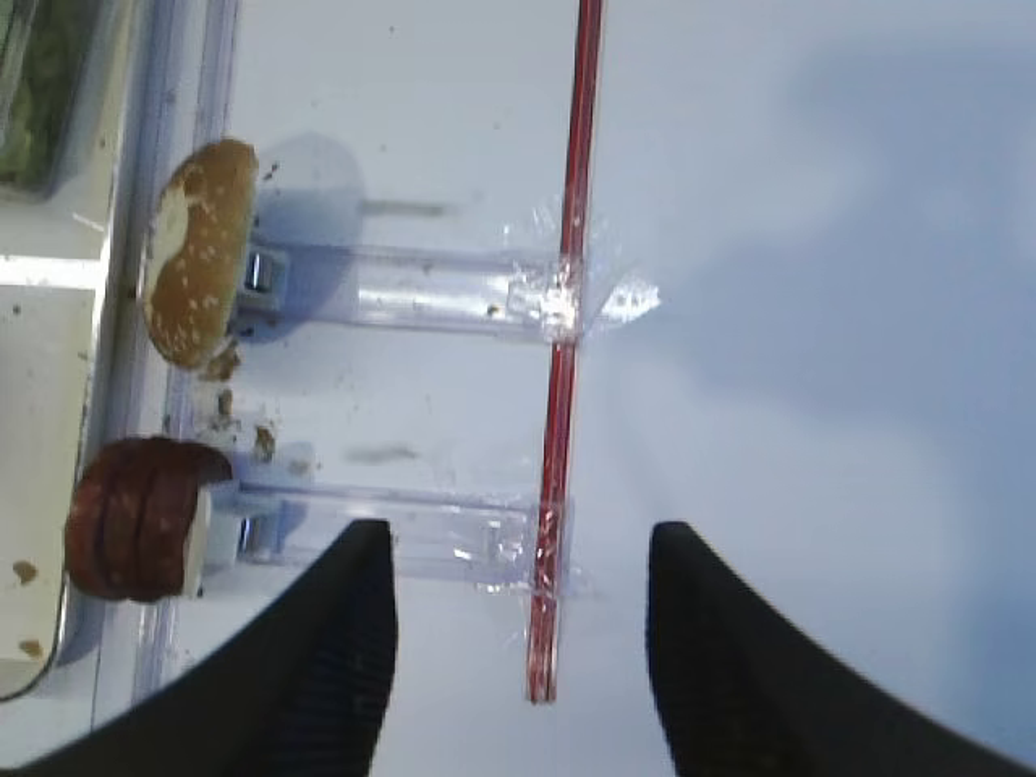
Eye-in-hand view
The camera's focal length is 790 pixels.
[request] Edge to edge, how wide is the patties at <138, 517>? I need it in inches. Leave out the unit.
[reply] 1.6
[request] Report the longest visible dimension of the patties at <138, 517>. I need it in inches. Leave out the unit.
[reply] 2.4
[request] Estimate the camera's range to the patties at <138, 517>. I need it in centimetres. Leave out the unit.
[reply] 28.6
